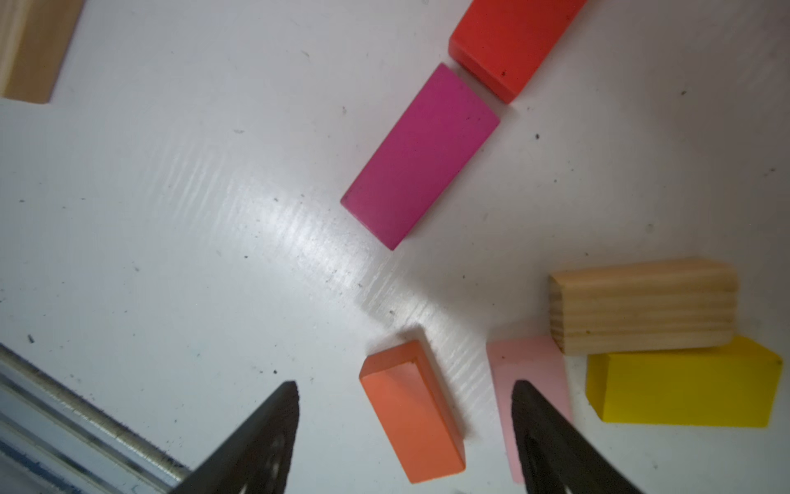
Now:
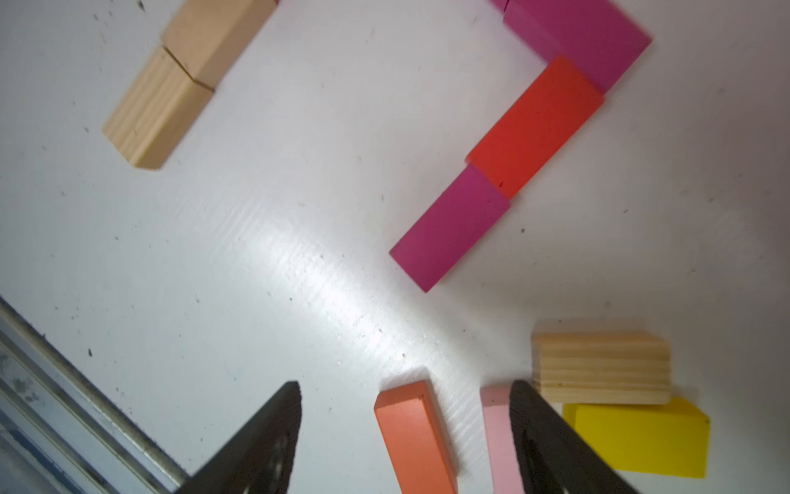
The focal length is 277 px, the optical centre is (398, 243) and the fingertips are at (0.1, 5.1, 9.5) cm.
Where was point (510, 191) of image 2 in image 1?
[516, 82]
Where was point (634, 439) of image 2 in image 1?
[681, 389]
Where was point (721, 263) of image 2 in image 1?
out of view
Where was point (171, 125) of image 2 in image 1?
[39, 30]
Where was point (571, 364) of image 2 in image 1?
[603, 306]
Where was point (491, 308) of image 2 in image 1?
[498, 245]
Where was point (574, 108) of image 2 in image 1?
out of view
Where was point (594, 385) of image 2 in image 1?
[632, 330]
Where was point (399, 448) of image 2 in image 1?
[393, 418]
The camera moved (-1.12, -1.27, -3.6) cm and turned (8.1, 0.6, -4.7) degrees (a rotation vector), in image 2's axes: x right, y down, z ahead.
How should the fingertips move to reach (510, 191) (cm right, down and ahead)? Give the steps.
Match in image 1: (516, 82)
Lens distortion: small
With the camera's turn undone = (516, 82) rotated by (-8.1, -0.6, 4.7) degrees = (515, 140)
Shift in y = 140 - 191 = -51 px
Pixels from centre = 140 - 243 = -103 px
Depth = (focal length * move down - pixels from centre * move ahead) / shift = (277 * (-1.27) - (-103) * (-3.6)) / (-51) = (-351.79 - 370.8) / (-51) = -722.59 / (-51) = 14.2 cm
Right of the camera: about 5.7 cm
Down from the camera: about -2.5 cm
From the fingertips = (right, down, depth) - fingertips = (5.7, -2.5, 14.2) - (0.1, 5.1, 9.5) = (5.6, -7.6, 4.7) cm
Is that point where the fingertips would close? no
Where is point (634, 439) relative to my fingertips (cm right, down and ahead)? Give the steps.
Match in image 1: (681, 389)
Lens distortion: small
With the camera's turn undone = (681, 389) rotated by (-8.1, -0.6, 4.7) degrees = (687, 467)
Shift in x = 687 - 634 = 53 px
Pixels from centre = 687 - 398 = 289 px
Depth = (focal length * move right - pixels from centre * move ahead) / shift = (277 * (-1.12) - 289 * (-3.6)) / 53 = (-310.24 - (-1040.4)) / 53 = 730.16 / 53 = 13.8 cm
Right of the camera: about 11.8 cm
Down from the camera: about 9.1 cm
From the fingertips = (right, down, depth) - fingertips = (11.8, 9.1, 13.8) - (0.1, 5.1, 9.5) = (11.7, 4.0, 4.3) cm
Is that point where the fingertips would close? no
